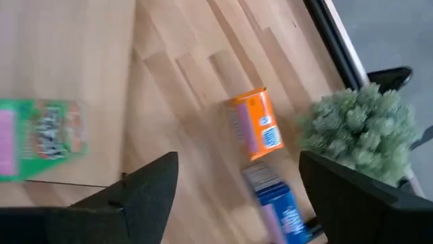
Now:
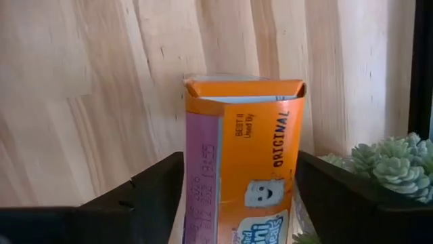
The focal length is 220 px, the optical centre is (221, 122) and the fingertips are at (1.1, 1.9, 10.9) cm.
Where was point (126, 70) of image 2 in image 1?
[190, 110]
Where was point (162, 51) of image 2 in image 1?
[205, 96]
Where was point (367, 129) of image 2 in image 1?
[319, 90]
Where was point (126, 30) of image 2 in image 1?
[186, 93]
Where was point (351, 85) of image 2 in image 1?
[303, 77]
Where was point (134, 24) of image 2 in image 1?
[189, 89]
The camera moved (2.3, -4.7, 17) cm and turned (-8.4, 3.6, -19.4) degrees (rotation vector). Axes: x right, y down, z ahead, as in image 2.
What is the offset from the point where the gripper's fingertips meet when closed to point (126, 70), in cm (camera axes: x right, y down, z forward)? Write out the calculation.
In image 1: (190, 110)
Lens distortion: small
Without the rotation = (190, 110) rotated by (8.4, -3.6, 19.4) degrees = (187, 65)
Shift in x = 187 - 126 = 61 px
Pixels from centre = 187 - 221 = -34 px
Depth = (focal length · move right - pixels from centre · move ahead) / shift = (220 · 2.3 - (-34) · 17) / 61 = (506 - (-578)) / 61 = 1084 / 61 = 17.8 cm
Right of the camera = (x - centre x) · depth / focal length = (126 - 221) · 17.8 / 220 = -7.7 cm
Down from the camera = (y - centre y) · depth / focal length = (70 - 122) · 17.8 / 220 = -4.2 cm
Offset = (right, down, depth) - fingertips = (-7.7, -4.2, 17.8) - (1.1, 1.9, 10.9) = (-8.8, -6.1, 6.9) cm
Would closing now pinch that exact spot? no
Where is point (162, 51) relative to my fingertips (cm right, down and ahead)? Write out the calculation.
In image 1: (205, 96)
Lens distortion: small
Without the rotation = (205, 96) rotated by (8.4, -3.6, 19.4) degrees = (206, 56)
Shift in x = 206 - 162 = 44 px
Pixels from centre = 206 - 221 = -15 px
Depth = (focal length · move right - pixels from centre · move ahead) / shift = (220 · 2.3 - (-15) · 17) / 44 = (506 - (-255)) / 44 = 761 / 44 = 17.3 cm
Right of the camera = (x - centre x) · depth / focal length = (162 - 221) · 17.3 / 220 = -4.6 cm
Down from the camera = (y - centre y) · depth / focal length = (51 - 122) · 17.3 / 220 = -5.6 cm
Offset = (right, down, depth) - fingertips = (-4.6, -5.6, 17.3) - (1.1, 1.9, 10.9) = (-5.7, -7.5, 6.4) cm
Would closing now pinch that exact spot? no
